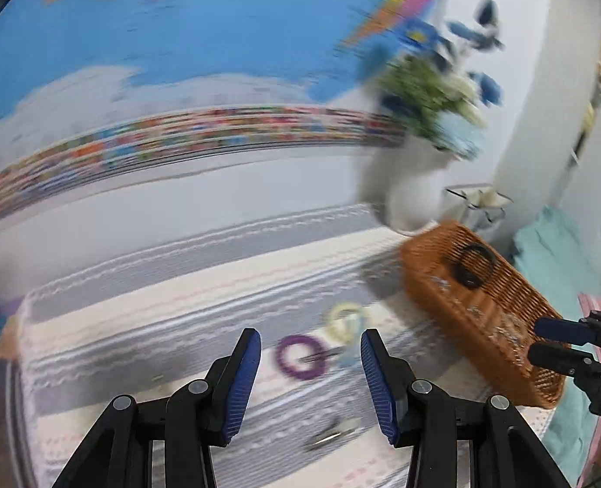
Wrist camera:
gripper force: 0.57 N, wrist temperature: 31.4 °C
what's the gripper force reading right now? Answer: the gripper force is reading 0.57 N.
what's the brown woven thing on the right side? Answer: a basket
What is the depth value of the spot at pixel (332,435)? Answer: 7.8 inches
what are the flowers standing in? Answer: a white vase
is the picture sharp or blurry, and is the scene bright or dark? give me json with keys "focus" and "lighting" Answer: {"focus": "blurry", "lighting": "bright"}
